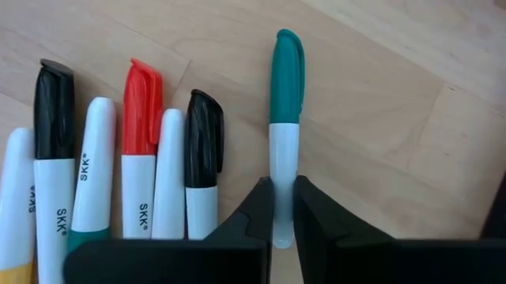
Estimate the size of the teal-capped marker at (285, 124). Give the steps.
True span ≈ 8.7 cm
Endpoints: (282, 248), (289, 30)
Span in pixels = sqrt((289 - 282)^2 + (248 - 30)^2) = 218 px
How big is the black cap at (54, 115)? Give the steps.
True span ≈ 3.8 cm
Endpoints: (54, 61), (54, 158)
Span in pixels = 158 - 61 = 97 px
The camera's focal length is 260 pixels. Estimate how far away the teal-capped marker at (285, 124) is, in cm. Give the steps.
Depth = focal length * true span / span in pixels = 260 * 8.7 / 218 = 10.4 cm
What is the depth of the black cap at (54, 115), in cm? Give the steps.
Depth = focal length * true span / span in pixels = 260 * 3.8 / 97 = 10.2 cm
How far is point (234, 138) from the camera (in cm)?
10.9
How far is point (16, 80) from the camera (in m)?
0.102
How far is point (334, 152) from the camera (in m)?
0.113
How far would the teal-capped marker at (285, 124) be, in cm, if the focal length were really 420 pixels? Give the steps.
Depth = focal length * true span / span in pixels = 420 * 8.7 / 218 = 16.8 cm
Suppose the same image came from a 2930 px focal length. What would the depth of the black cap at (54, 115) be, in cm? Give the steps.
Depth = focal length * true span / span in pixels = 2930 * 3.8 / 97 = 114.8 cm
